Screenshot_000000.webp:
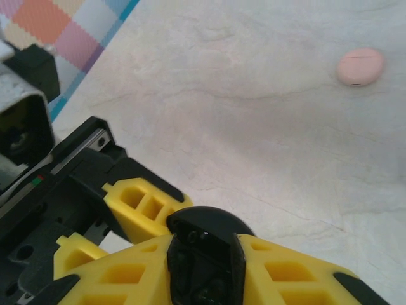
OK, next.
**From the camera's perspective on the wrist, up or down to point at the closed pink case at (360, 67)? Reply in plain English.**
Going by the hand-eye camera, the hand must shift toward the closed pink case at (360, 67) up.

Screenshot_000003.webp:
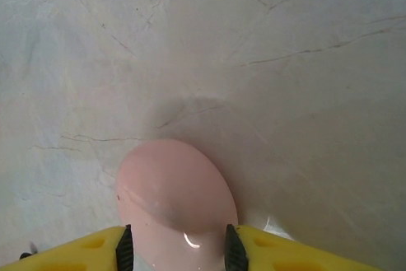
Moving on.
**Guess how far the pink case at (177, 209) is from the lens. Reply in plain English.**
The depth at the pink case at (177, 209) is 3.7 inches.

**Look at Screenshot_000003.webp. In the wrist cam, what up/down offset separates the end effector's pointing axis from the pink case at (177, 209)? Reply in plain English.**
Measured in the wrist cam image, the pink case at (177, 209)'s vertical distance from the end effector's aim line is 0.3 inches up.

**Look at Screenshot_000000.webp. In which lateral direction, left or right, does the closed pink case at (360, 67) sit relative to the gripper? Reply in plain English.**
To line up with the closed pink case at (360, 67), the gripper must shift right.

